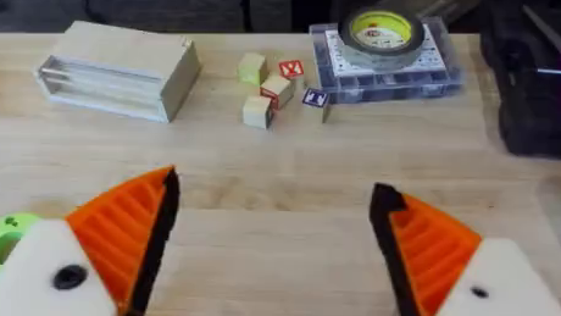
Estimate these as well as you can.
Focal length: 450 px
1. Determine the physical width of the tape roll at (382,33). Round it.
4 in.
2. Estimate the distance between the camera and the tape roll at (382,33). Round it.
25 in.
